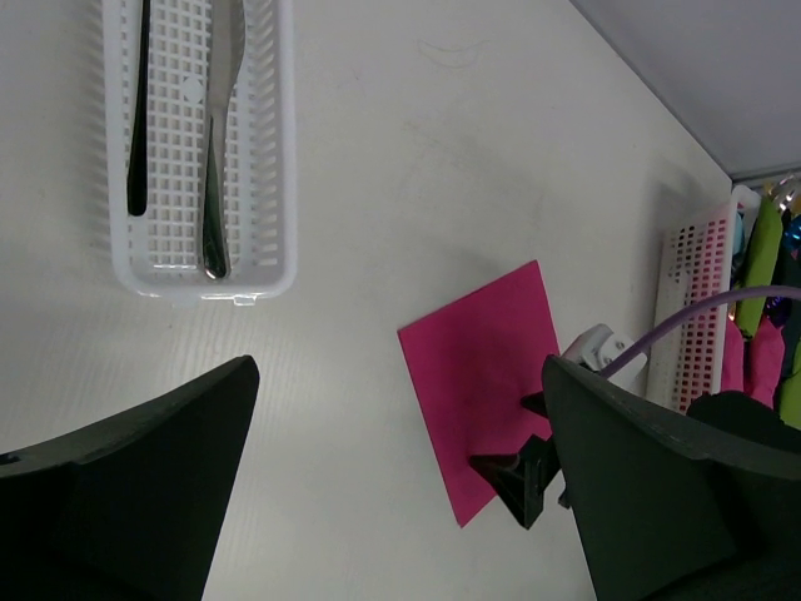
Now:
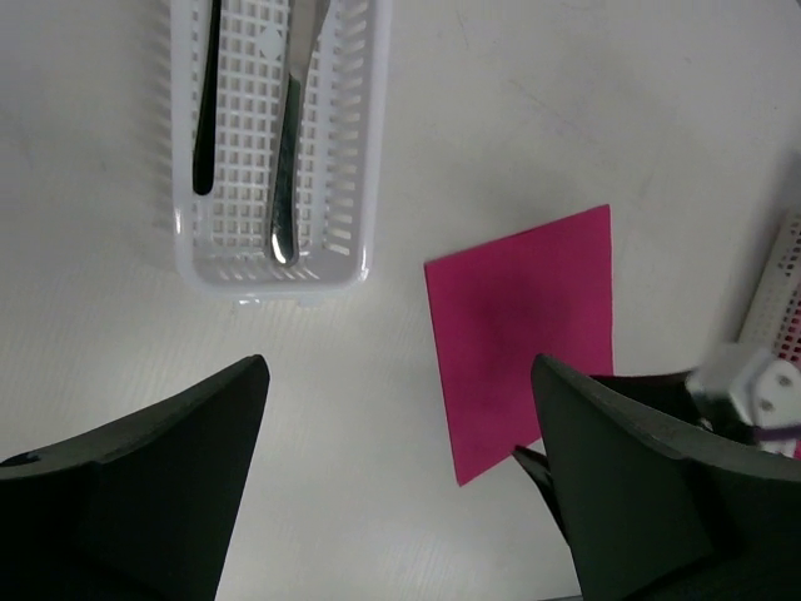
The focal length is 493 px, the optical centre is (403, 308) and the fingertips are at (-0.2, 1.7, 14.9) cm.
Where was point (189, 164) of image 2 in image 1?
[124, 188]
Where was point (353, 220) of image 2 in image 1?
[278, 233]
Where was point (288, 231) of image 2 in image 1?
[218, 246]
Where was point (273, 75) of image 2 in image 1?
[197, 115]
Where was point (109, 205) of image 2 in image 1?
[48, 228]
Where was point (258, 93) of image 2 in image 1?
[184, 130]
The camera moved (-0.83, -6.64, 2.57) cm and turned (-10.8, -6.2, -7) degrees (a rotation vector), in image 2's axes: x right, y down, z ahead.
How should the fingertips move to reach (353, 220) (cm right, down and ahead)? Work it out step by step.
In image 1: (278, 233)
Lens distortion: small
With the camera's turn undone = (278, 233) rotated by (10.8, 6.2, 7) degrees = (345, 125)
Shift in y = 125 - 220 = -95 px
Pixels from centre = 125 - 308 = -183 px
Depth = (focal length * move down - pixels from centre * move ahead) / shift = (493 * (-6.64) - (-183) * 2.57) / (-95) = (-3273.52 - (-470.31)) / (-95) = -2803.21 / (-95) = 29.5 cm
Right of the camera = (x - centre x) * depth / focal length = (353 - 403) * 29.5 / 493 = -3.0 cm
Down from the camera = (y - centre y) * depth / focal length = (220 - 308) * 29.5 / 493 = -5.3 cm
From the fingertips = (right, down, depth) - fingertips = (-3.0, -5.3, 29.5) - (-0.2, 1.7, 14.9) = (-2.8, -7.0, 14.6) cm
Between the fingers? no
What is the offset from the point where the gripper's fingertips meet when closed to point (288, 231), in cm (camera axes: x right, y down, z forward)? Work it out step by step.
In image 1: (218, 246)
Lens distortion: small
With the camera's turn undone = (218, 246) rotated by (10.8, 6.2, 7) degrees = (284, 132)
Shift in y = 132 - 231 = -99 px
Pixels from centre = 132 - 308 = -176 px
Depth = (focal length * move down - pixels from centre * move ahead) / shift = (493 * (-6.64) - (-176) * 2.57) / (-99) = (-3273.52 - (-452.32)) / (-99) = -2821.2 / (-99) = 28.5 cm
Right of the camera = (x - centre x) * depth / focal length = (288 - 403) * 28.5 / 493 = -6.6 cm
Down from the camera = (y - centre y) * depth / focal length = (231 - 308) * 28.5 / 493 = -4.5 cm
From the fingertips = (right, down, depth) - fingertips = (-6.6, -4.5, 28.5) - (-0.2, 1.7, 14.9) = (-6.4, -6.2, 13.6) cm
Between the fingers? no
